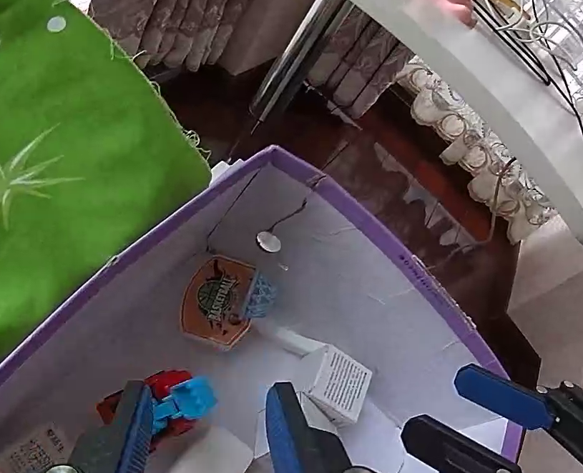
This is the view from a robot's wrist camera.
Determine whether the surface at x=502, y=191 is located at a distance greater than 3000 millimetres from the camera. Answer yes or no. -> No.
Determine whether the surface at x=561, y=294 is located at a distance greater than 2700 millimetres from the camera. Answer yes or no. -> No.
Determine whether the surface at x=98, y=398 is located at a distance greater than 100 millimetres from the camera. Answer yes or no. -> Yes.
